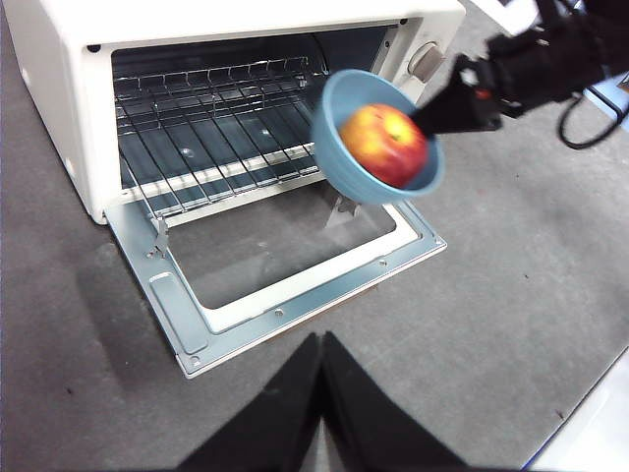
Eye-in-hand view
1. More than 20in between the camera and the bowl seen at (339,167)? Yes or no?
No
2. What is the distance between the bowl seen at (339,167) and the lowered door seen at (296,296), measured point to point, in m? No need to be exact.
0.12m
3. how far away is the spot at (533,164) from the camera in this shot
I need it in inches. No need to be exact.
28in
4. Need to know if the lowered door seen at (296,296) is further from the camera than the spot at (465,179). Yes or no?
No
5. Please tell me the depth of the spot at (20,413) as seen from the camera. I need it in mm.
312mm
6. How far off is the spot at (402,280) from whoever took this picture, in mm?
487mm
